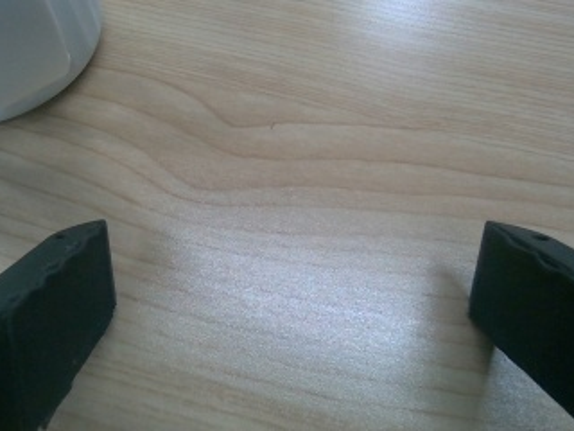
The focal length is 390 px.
how far away is the surface at 547,318 from the camera in this shot
(A) 2 inches (B) 3 inches
(B)
What's the camera's distance to the surface at 33,243? Round it.
4 inches
Give me the range from the camera to the surface at 494,225.
(A) 10 inches (B) 3 inches (C) 6 inches (D) 17 inches
(B)
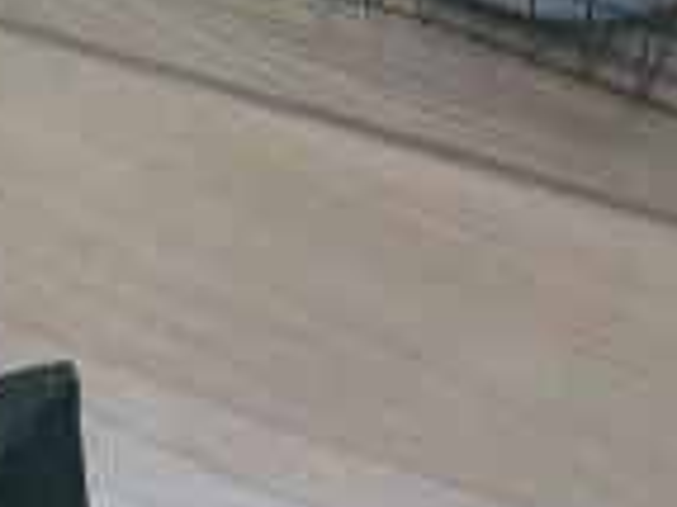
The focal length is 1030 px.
how far away is the surface at 371,139 from the camera in this shot
(A) 9 inches (B) 14 inches (C) 21 inches
(A)
What's the camera's distance to the surface at 87,409?
(A) 7 inches (B) 2 inches (C) 3 inches
(A)
Give me the range from the camera to the surface at 447,139.
(A) 2 inches (B) 1 inch (C) 8 inches (D) 5 inches
(C)
